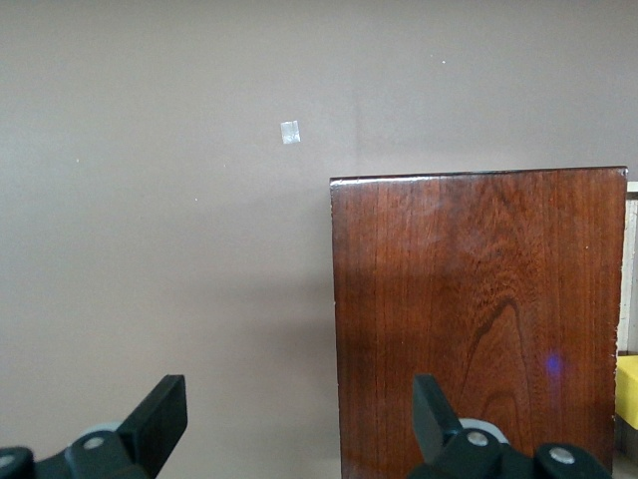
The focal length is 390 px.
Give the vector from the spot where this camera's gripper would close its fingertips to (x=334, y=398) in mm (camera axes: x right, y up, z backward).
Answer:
(29, -173, -421)

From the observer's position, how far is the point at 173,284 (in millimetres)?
578

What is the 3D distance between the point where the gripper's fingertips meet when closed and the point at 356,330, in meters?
0.197

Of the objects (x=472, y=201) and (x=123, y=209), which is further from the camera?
(x=123, y=209)

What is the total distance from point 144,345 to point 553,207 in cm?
57.3

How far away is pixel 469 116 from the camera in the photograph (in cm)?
52.8

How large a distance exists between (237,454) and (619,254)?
1.889ft

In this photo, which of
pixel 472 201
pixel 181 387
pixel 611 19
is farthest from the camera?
pixel 611 19

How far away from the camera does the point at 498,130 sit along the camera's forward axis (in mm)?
528

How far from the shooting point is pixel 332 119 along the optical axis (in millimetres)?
538

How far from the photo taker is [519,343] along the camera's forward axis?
0.350 m

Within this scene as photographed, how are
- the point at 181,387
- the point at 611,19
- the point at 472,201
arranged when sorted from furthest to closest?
the point at 611,19
the point at 472,201
the point at 181,387

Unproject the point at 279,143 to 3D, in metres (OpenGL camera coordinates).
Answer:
(-0.060, 0.142, -0.546)

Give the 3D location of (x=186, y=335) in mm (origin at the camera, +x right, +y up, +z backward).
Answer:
(-206, -140, -586)

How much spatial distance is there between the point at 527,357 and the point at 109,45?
65.1cm

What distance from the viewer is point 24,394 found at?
612 mm

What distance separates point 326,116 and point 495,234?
11.78 inches

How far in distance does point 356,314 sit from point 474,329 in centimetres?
10.8

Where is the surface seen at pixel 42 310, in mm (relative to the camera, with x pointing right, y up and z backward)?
(-434, -104, -594)

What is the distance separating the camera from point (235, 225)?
1.846ft

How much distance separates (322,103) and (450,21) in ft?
0.661

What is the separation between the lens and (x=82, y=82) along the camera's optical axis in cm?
54.9

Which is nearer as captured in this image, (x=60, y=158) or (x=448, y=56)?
(x=448, y=56)

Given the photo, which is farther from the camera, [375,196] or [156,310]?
[156,310]

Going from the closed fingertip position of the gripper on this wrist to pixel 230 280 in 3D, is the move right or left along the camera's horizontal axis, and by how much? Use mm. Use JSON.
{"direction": "left", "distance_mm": 125}

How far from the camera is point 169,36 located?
1.756 ft

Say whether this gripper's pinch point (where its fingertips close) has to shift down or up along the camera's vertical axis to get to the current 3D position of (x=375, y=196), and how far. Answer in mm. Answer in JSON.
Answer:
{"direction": "up", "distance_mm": 104}
